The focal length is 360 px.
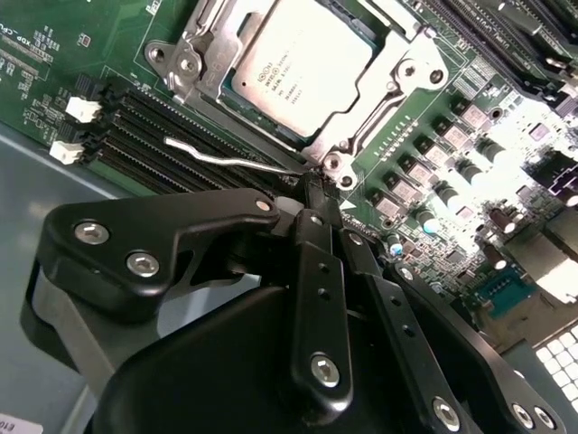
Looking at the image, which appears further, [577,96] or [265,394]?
[577,96]

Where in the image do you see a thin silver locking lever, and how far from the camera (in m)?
(225, 160), 0.157 m

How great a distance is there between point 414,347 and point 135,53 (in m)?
0.139

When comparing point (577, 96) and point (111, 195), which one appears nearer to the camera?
point (577, 96)

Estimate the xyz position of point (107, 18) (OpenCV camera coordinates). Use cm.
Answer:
(-6.7, -7.3, 13.1)

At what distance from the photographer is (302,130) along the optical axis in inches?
5.71

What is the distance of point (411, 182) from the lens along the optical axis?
6.42 inches

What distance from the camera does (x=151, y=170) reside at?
0.160 metres

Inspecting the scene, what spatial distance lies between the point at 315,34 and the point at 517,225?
0.135 metres

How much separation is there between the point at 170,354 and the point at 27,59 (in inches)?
5.56

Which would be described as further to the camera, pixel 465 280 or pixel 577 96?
pixel 465 280

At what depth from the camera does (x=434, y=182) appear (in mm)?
165

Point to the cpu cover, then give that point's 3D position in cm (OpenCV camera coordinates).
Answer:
(390,77), at (4.0, -5.4, 13.9)

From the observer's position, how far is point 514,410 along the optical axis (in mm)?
76

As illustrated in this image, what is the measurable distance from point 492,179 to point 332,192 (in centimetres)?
7.7

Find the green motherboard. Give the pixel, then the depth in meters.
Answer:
(54,54), 0.137 meters

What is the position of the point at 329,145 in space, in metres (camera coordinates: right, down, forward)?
(0.017, -0.029, 0.149)

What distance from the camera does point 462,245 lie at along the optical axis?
184 mm

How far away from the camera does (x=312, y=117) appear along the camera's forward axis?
143mm

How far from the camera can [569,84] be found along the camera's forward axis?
0.128 metres
